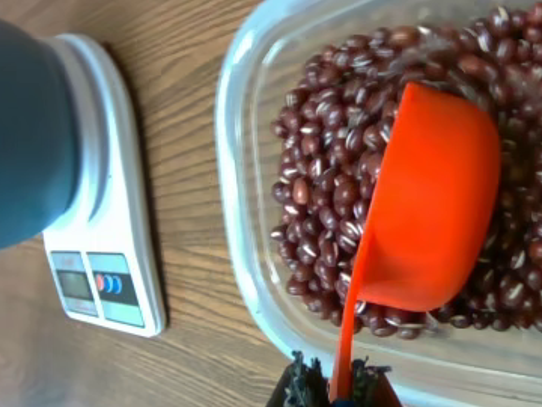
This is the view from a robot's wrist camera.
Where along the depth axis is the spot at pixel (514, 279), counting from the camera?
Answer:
The spot at pixel (514, 279) appears at a camera distance of 0.129 metres.
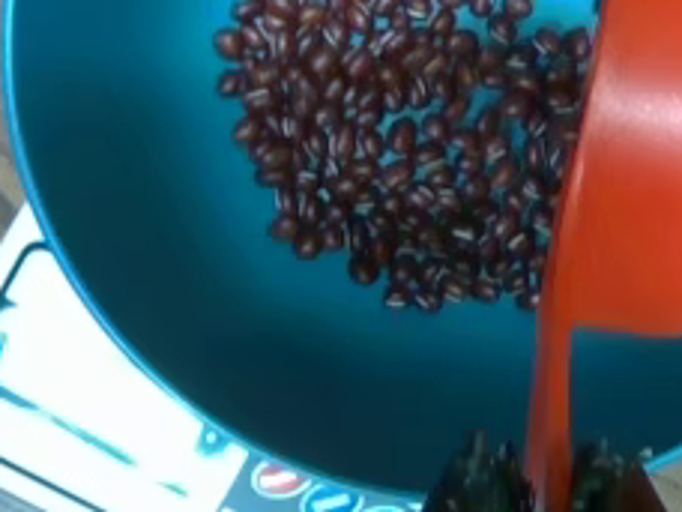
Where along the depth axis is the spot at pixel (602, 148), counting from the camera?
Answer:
The spot at pixel (602, 148) appears at a camera distance of 0.107 metres.
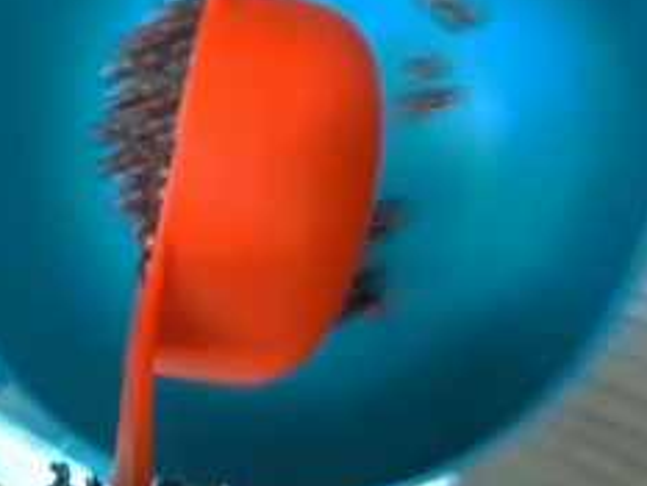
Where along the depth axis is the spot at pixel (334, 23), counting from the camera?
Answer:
The spot at pixel (334, 23) appears at a camera distance of 0.127 metres.
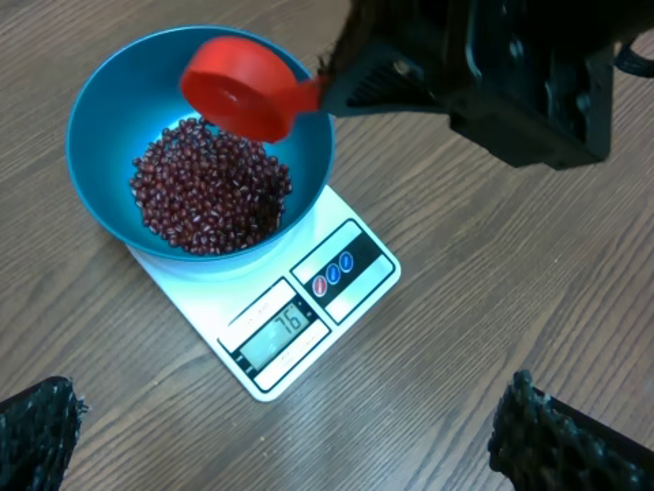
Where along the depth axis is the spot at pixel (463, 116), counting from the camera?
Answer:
The spot at pixel (463, 116) appears at a camera distance of 0.129 metres.
